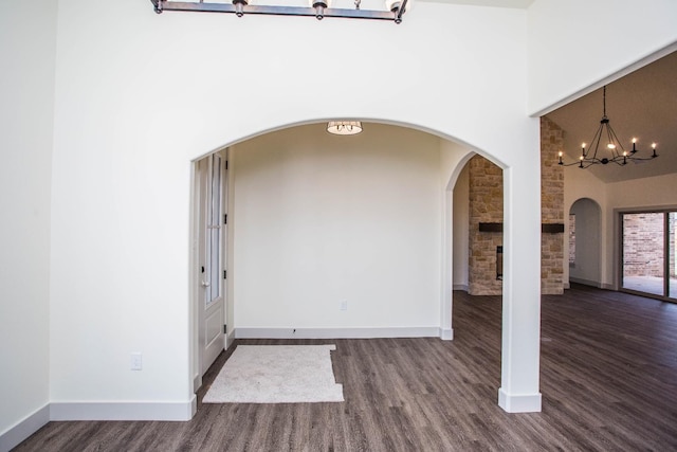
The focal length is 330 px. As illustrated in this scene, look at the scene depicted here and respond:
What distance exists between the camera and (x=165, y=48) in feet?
8.46

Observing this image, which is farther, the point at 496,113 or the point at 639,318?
the point at 639,318

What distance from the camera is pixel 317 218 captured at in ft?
14.6

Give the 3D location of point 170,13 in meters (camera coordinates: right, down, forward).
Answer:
(-1.31, -1.66, 2.59)

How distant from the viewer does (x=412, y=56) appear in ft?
8.82

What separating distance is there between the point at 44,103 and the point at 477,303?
7152 mm

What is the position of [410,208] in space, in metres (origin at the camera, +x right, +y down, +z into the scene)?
(0.98, -0.24, 4.49)

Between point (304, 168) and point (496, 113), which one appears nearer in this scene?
point (496, 113)

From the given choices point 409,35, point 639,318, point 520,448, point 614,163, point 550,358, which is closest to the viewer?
point 520,448

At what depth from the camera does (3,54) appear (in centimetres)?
212

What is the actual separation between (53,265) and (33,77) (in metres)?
1.35

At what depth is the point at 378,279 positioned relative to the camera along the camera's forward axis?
4.47 meters

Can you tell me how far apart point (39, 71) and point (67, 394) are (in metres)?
2.40

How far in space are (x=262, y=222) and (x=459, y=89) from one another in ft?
9.24

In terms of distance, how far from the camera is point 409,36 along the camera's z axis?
269 centimetres

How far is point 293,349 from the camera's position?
13.0 feet

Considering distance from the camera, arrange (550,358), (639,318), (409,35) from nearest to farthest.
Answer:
(409,35) < (550,358) < (639,318)

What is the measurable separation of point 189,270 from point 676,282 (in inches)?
382

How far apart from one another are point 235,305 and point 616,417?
3.98 metres

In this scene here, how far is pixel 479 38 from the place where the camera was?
273 centimetres

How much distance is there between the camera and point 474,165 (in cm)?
772

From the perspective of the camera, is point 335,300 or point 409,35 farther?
point 335,300

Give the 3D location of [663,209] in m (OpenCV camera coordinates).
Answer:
(7.09, -0.37, 7.22)
